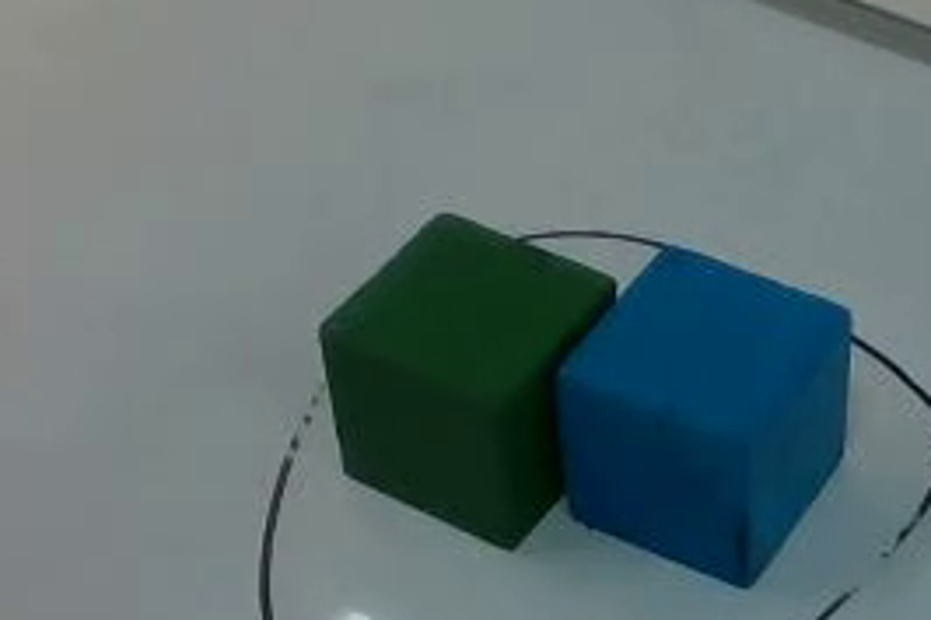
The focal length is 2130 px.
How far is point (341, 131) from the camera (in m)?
0.613
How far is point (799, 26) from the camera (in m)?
0.650
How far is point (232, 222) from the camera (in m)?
0.586
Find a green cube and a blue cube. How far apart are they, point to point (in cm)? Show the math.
Green cube: at (446, 345), depth ≈ 47.5 cm
Blue cube: at (705, 397), depth ≈ 46.2 cm
Offset across the image ≈ 5.9 cm
Depth offset = 47.5 - 46.2 = 1.3 cm
Straight-line distance = sqrt(offset across the image^2 + depth offset^2) = sqrt(5.9^2 + 1.3^2) = 6.0 cm
